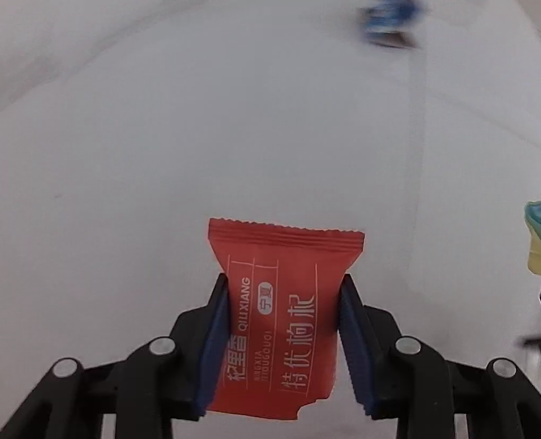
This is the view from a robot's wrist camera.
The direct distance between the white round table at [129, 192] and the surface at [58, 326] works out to 0.096m.
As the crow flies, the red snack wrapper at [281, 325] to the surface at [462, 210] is 0.172m.
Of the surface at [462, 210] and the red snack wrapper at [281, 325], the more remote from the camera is the surface at [462, 210].
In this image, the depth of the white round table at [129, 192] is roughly 0.191m.
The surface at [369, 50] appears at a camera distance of 0.241m.
